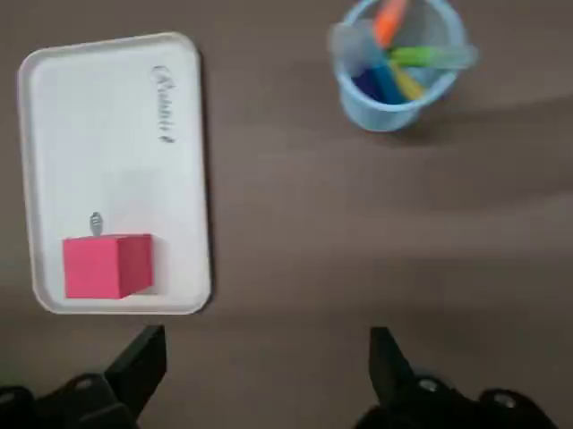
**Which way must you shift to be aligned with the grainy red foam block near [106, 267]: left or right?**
left

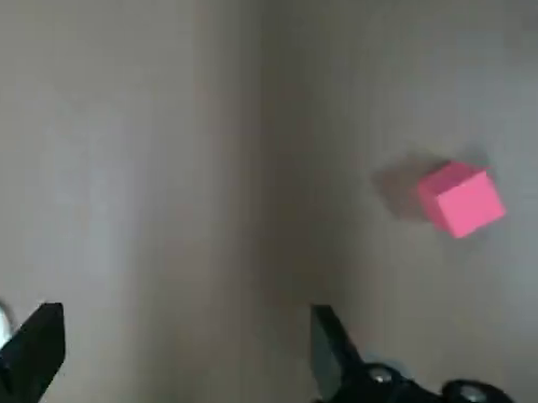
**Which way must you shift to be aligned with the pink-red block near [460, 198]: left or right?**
right

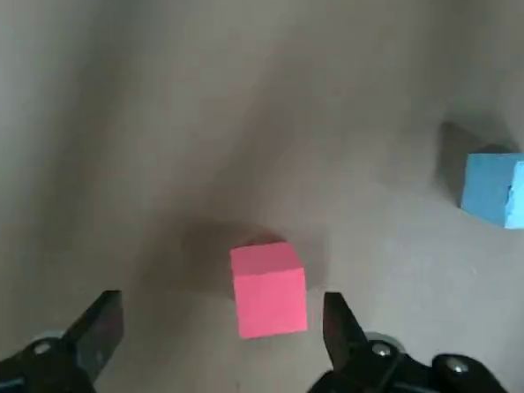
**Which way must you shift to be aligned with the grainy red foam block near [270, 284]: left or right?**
right

